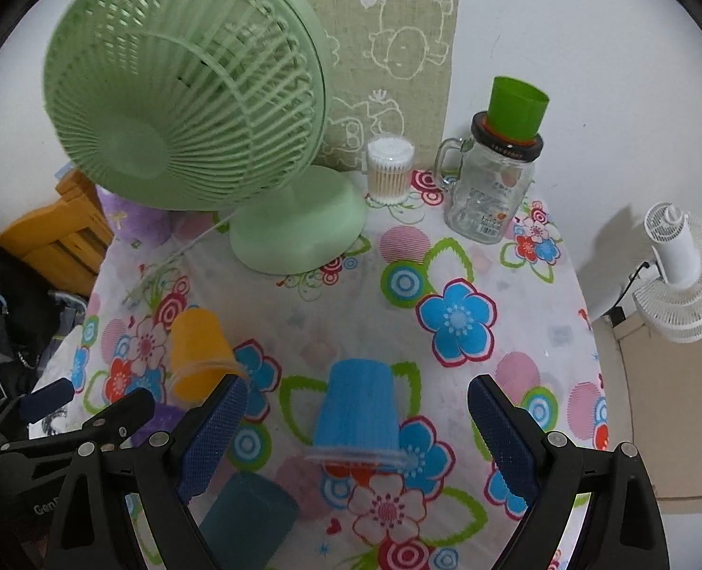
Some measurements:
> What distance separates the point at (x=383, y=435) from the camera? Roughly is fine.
0.18 meters.
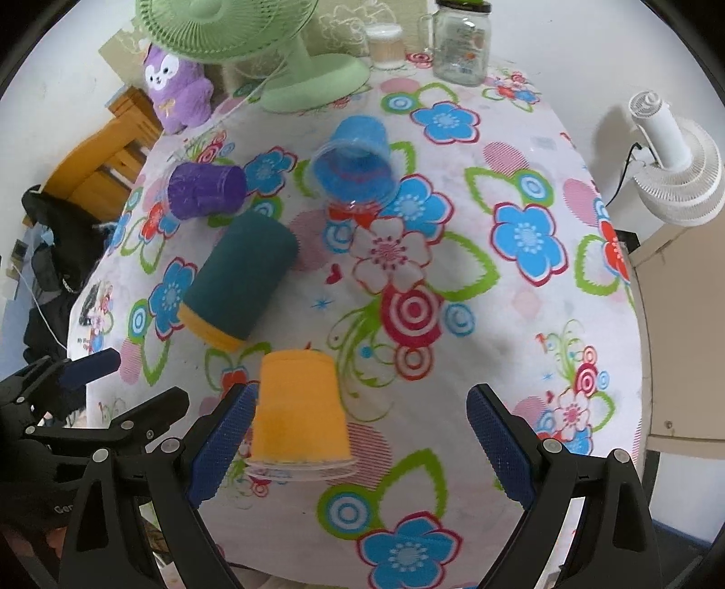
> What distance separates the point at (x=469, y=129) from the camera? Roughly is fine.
0.26 meters.
